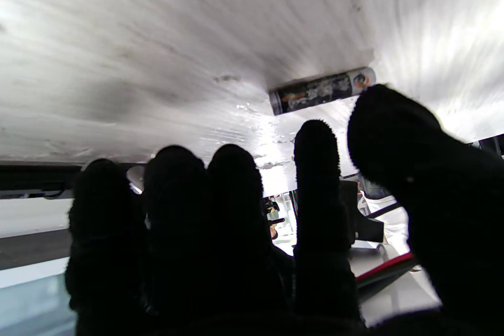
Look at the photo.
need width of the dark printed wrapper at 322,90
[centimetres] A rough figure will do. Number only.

1

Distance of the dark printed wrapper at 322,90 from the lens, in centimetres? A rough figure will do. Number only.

10

